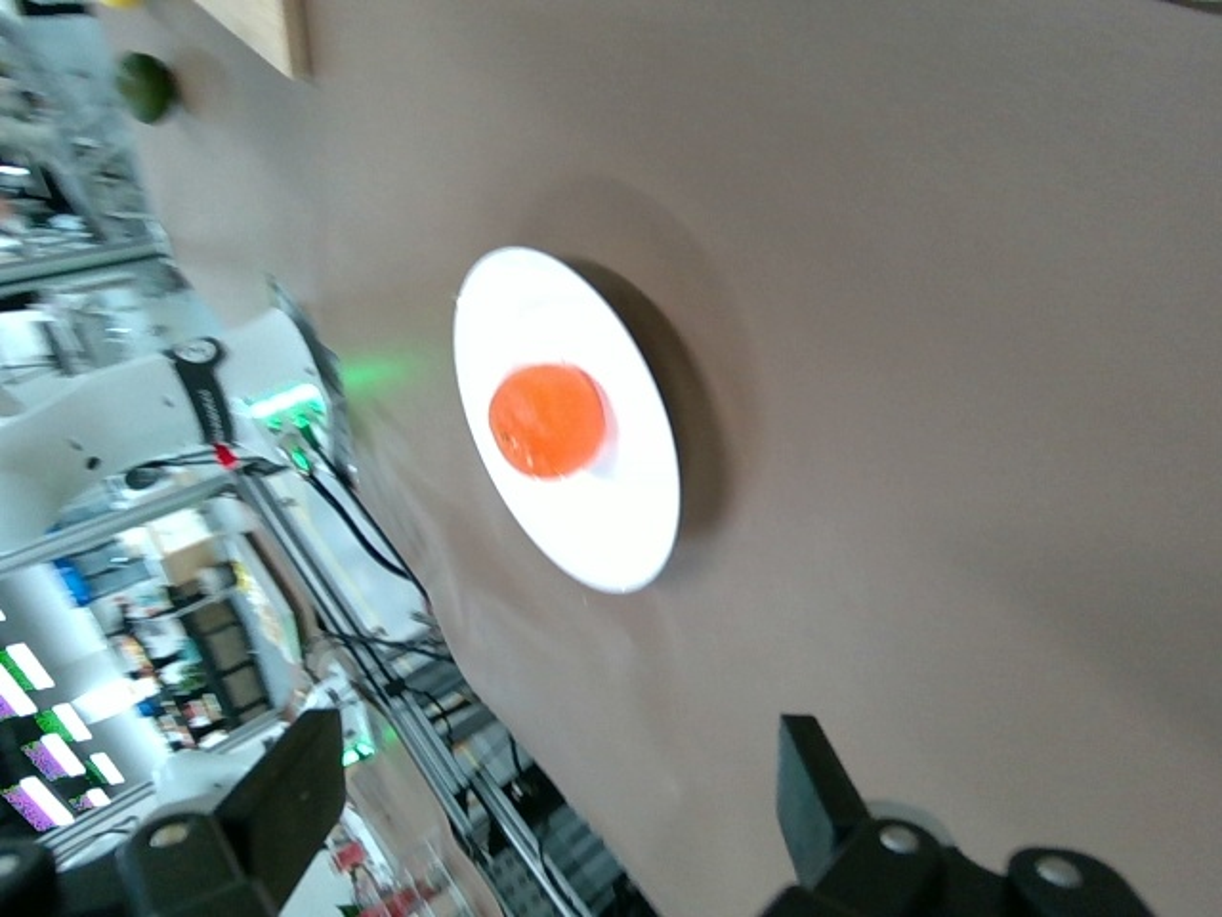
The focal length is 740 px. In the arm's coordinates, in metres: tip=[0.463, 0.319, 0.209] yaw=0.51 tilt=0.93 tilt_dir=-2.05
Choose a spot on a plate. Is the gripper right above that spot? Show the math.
Plate: pixel (604, 520)
Spot straight below the gripper: (988, 415)
Error right in the image ≈ -0.203 m
Error up in the image ≈ -0.154 m
Image right, in the arm's axes = (cos(yaw), sin(yaw)) = (cos(0.51), sin(0.51)) = (0.873, 0.488)
Image up, in the arm's axes = (-sin(yaw), cos(yaw)) = (-0.488, 0.873)
Move = error right * image right + error up * image up = -0.203 * (0.873, 0.488) + (-0.154) * (-0.488, 0.873) = (-0.102, -0.234) m
Goal = tip + move = (0.463, 0.319) + (-0.102, -0.234) = (0.361, 0.085) m
Distance to move = sqrt((-0.102)^2 + (-0.234)^2) = 0.255 m
Lined up (within 0.02 m)? 0.255 >= 0.02, so no
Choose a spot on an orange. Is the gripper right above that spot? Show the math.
Orange: pixel (545, 411)
Spot straight below the gripper: (988, 415)
Error right in the image ≈ -0.230 m
Error up in the image ≈ -0.077 m
Image right, in the arm's axes = (cos(yaw), sin(yaw)) = (cos(0.51), sin(0.51)) = (0.873, 0.488)
Image up, in the arm's axes = (-sin(yaw), cos(yaw)) = (-0.488, 0.873)
Move = error right * image right + error up * image up = -0.230 * (0.873, 0.488) + (-0.077) * (-0.488, 0.873) = (-0.163, -0.179) m
Goal = tip + move = (0.463, 0.319) + (-0.163, -0.179) = (0.300, 0.140) m
Distance to move = sqrt((-0.163)^2 + (-0.179)^2) = 0.242 m
Lined up (within 0.02 m)? 0.242 >= 0.02, so no
